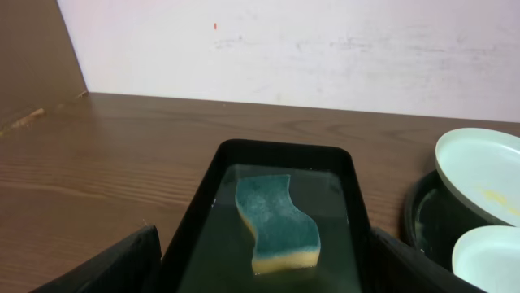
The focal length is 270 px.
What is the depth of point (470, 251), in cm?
26.5
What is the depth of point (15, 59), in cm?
48.8
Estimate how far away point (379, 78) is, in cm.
53.8
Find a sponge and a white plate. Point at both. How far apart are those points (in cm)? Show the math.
Sponge: pixel (284, 229), depth ≈ 26.5 cm
White plate: pixel (477, 153), depth ≈ 39.3 cm
Offset in the image plane ≈ 31.0 cm
Depth offset = 39.3 - 26.5 = 12.8 cm
Total distance = √(offset in the image plane² + depth offset²) = √(31.0² + 12.8²) = 33.5 cm
